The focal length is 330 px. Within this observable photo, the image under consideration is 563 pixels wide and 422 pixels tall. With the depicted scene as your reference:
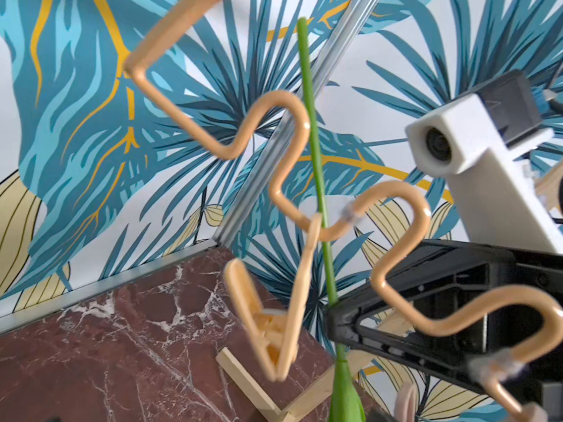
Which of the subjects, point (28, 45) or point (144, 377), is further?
point (144, 377)

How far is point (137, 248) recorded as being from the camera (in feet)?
1.846

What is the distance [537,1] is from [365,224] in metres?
0.392

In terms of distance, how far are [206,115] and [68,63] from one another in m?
0.242

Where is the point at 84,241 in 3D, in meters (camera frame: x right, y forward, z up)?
(-0.286, 0.435, -0.041)

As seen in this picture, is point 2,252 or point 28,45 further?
point 2,252

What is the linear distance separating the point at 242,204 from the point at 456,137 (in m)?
0.651

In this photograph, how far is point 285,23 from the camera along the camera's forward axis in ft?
1.785

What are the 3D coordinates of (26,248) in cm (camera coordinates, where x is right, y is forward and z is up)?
(-31.0, 35.2, -4.2)

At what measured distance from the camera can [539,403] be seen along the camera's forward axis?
0.163 metres

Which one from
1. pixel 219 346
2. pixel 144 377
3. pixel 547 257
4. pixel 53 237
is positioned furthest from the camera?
pixel 219 346

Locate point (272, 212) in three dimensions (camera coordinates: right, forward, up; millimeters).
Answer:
(-29, 810, -6)

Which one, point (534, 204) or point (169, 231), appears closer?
point (534, 204)

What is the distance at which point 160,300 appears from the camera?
54.8 centimetres

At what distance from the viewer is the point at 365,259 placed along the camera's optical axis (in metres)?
0.734

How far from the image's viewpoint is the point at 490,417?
2.248ft

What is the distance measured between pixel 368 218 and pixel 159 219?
416 mm

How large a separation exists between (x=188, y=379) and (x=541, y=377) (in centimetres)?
42.4

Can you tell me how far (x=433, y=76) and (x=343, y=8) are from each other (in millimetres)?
194

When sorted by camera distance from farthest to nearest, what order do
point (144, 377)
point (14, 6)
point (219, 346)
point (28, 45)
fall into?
1. point (219, 346)
2. point (144, 377)
3. point (28, 45)
4. point (14, 6)

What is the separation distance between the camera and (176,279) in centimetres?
61.3

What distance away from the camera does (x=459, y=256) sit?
7.52 inches

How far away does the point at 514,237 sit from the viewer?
0.655ft
